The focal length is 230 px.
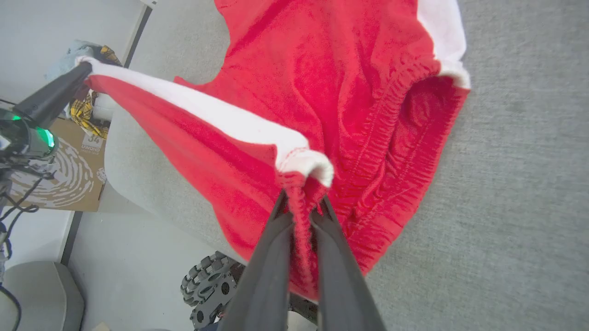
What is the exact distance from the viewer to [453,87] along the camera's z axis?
0.124 metres

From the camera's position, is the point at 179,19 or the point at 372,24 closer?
the point at 372,24

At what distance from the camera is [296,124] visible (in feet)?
0.576

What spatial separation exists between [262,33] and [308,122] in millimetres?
118

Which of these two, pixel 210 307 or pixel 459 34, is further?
pixel 210 307

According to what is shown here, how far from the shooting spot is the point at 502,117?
114 mm

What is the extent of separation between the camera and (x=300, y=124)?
174mm

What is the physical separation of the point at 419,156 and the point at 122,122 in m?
0.470

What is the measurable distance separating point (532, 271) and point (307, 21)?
220mm

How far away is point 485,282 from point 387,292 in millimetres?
52

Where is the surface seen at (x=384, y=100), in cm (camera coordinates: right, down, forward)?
(5.2, -3.7, 13.3)

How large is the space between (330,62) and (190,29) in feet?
0.837

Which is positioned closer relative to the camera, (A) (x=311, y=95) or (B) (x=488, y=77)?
(B) (x=488, y=77)

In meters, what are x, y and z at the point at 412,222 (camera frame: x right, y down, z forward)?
(0.069, 0.035, 0.134)

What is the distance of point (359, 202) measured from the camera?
5.41 inches

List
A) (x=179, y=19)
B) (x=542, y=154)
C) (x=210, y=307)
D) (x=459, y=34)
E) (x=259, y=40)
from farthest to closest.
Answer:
(x=210, y=307) > (x=179, y=19) > (x=259, y=40) > (x=459, y=34) > (x=542, y=154)

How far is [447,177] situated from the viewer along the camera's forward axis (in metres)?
0.126

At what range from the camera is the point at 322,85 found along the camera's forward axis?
172 millimetres

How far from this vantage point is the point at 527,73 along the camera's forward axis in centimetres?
11.1

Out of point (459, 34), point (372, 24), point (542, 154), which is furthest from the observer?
point (372, 24)

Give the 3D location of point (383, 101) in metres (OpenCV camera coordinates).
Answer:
(0.052, -0.037, 0.135)

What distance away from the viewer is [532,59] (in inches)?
4.33

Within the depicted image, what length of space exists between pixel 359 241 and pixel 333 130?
2.92 inches
